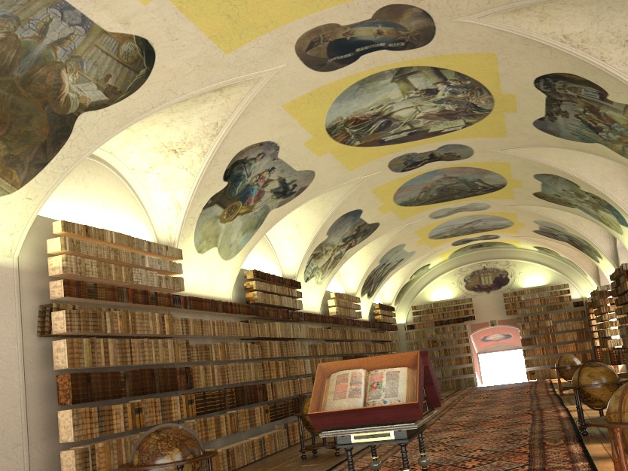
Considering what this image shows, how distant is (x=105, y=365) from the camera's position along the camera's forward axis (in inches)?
440

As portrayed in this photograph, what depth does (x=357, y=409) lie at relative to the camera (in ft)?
23.7

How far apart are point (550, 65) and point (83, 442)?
420 inches

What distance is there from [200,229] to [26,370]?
5.86 metres

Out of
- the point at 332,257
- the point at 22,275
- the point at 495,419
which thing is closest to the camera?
the point at 22,275

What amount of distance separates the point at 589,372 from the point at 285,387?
8.65 meters

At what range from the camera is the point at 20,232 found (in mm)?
10452

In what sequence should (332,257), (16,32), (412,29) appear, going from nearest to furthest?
(16,32) → (412,29) → (332,257)

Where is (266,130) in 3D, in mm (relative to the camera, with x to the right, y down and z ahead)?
(-993, -2209, 14209)

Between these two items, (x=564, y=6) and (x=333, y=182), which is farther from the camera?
(x=333, y=182)

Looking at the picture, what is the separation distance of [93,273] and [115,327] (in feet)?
3.46

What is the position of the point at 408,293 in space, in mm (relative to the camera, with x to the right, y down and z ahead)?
(5474, 3385, 38561)

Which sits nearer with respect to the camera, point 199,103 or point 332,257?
point 199,103

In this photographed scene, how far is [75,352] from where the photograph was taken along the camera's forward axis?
10478 millimetres

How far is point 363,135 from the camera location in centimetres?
1643

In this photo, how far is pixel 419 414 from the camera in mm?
7120

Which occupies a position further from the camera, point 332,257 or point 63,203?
point 332,257

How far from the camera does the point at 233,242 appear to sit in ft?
56.0

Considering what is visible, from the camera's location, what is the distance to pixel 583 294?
35.6 m

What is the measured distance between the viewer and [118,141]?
12.9m

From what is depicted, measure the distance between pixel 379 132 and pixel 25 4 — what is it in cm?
974

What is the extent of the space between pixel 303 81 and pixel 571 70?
16.2ft

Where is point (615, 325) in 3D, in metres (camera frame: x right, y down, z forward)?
(11.74, 3.51, 25.87)
